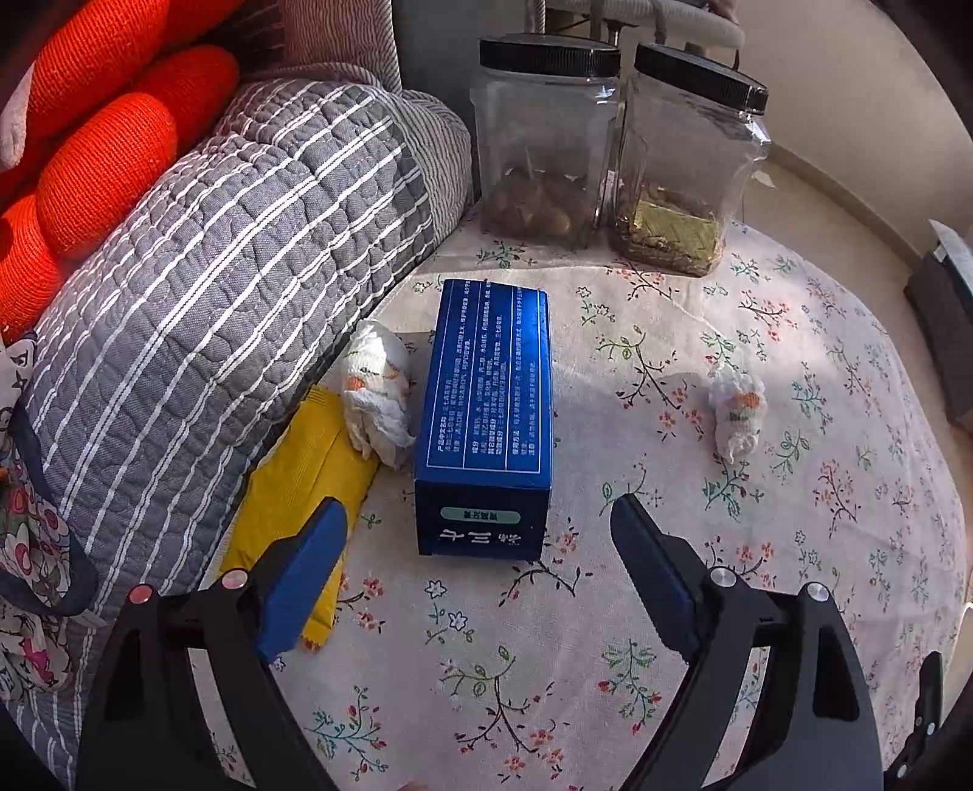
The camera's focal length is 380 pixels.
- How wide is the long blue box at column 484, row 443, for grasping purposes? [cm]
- about 5 centimetres
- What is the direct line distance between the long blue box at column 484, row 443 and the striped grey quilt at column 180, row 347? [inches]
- about 6 inches
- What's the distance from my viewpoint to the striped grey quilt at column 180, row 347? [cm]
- about 13 centimetres
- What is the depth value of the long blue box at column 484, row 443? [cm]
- about 15 centimetres
